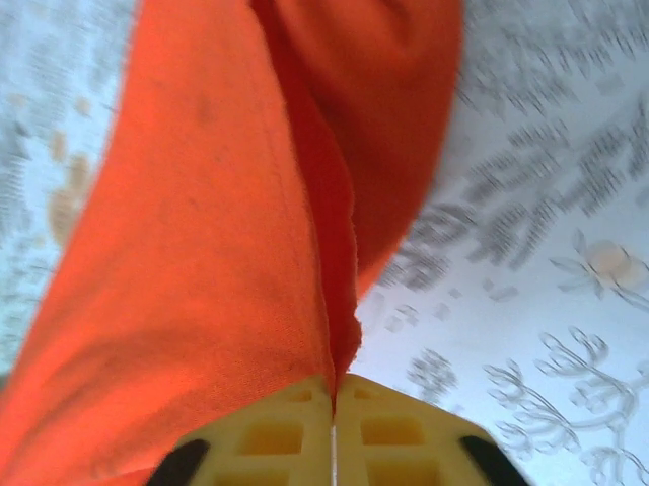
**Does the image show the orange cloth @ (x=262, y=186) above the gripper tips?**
yes

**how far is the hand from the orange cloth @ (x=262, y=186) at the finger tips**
11.7 cm

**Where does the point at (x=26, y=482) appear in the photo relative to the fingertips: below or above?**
below

